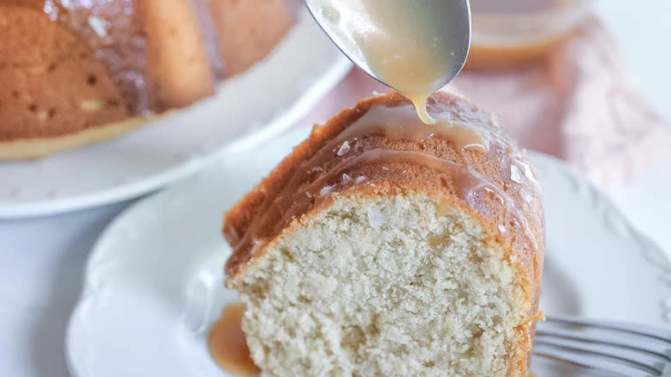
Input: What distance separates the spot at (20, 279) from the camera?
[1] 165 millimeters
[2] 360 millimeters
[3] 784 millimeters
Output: [2]
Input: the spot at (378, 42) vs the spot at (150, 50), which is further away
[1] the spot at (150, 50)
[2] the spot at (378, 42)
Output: [1]
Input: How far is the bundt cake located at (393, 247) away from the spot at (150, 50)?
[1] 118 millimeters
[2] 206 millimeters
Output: [1]
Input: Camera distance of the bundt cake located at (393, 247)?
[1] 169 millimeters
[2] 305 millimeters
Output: [2]
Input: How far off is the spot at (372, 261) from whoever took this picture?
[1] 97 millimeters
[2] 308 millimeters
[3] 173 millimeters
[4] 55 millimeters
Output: [2]
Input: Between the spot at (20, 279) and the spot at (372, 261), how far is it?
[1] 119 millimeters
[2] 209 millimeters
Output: [1]
